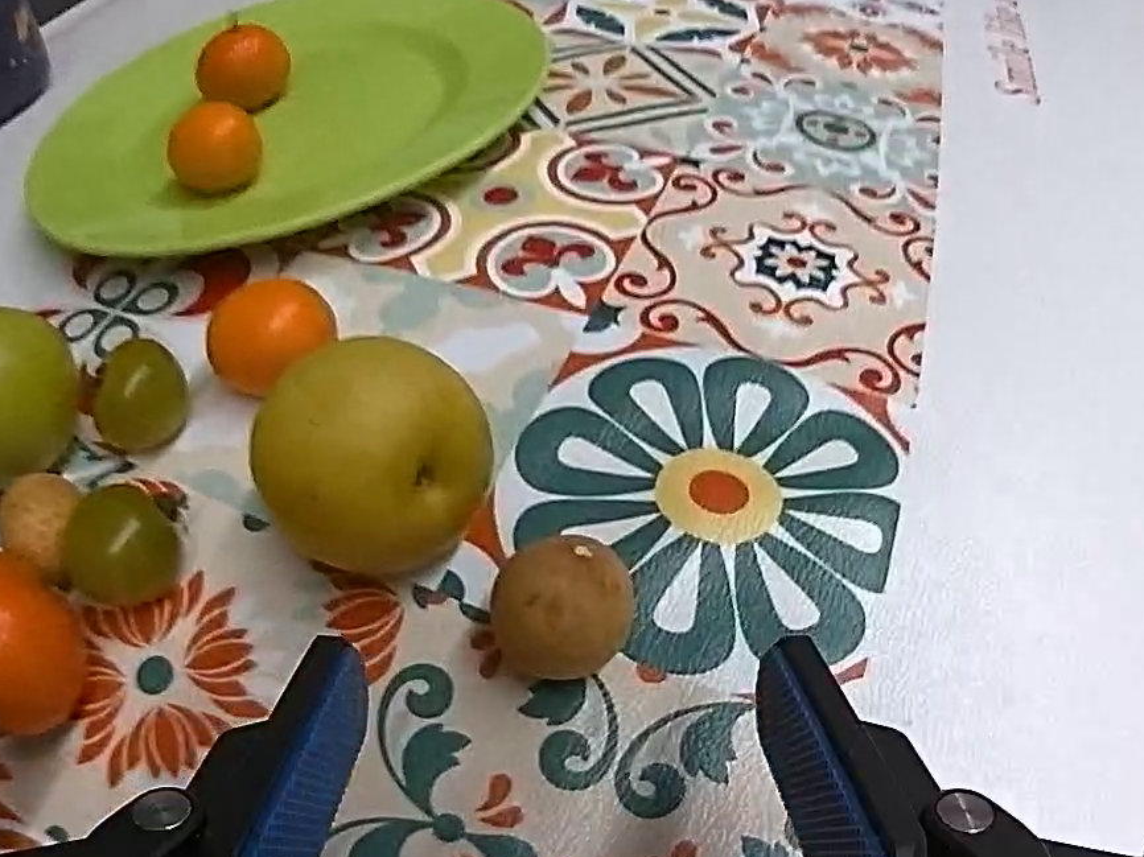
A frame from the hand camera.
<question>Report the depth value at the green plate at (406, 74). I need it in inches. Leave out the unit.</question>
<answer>12.5</answer>
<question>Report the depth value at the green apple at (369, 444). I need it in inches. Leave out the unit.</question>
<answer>5.8</answer>
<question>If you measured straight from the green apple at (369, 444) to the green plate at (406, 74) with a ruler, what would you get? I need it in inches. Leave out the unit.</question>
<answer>9.1</answer>
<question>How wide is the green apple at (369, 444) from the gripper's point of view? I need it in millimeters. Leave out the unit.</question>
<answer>48</answer>
